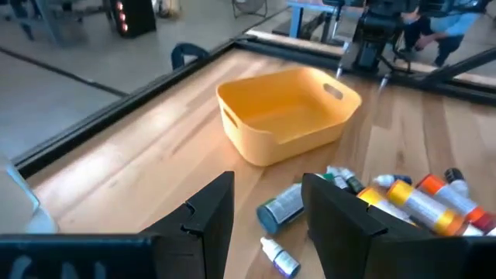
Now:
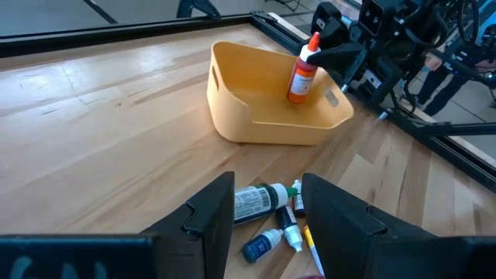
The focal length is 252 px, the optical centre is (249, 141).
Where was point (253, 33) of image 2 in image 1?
[241, 55]
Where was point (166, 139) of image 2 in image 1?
[209, 173]
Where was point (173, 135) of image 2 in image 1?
[213, 167]
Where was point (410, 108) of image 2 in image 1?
[406, 66]
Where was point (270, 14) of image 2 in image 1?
[248, 33]
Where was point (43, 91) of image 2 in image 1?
[102, 170]
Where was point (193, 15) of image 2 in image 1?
[186, 61]
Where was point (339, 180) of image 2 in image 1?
[365, 155]
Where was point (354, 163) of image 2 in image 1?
[373, 135]
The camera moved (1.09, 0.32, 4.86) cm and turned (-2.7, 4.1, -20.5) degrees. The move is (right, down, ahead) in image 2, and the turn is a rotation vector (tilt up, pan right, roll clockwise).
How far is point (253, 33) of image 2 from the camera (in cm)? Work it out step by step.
Same point in image 1: (241, 55)
Lens distortion: small
Corrected for the turn = (241, 55) rotated by (2.7, -4.1, 20.5) degrees = (256, 41)
Shift in y = 41 - 33 = 8 px, too small to triangulate
Depth ≈ 66.3 cm
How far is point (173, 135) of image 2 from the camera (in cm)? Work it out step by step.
Same point in image 1: (213, 167)
Lens distortion: small
Corrected for the turn = (213, 167) rotated by (2.7, -4.1, 20.5) degrees = (190, 138)
Shift in x = 190 - 173 = 17 px
Pixels from centre = 190 - 249 = -59 px
Depth = (focal length × move right - pixels from centre × move ahead) / shift = (252 × 1.09 - (-59) × 4.86) / 17 = (274.68 - (-286.74)) / 17 = 561.42 / 17 = 33.0 cm
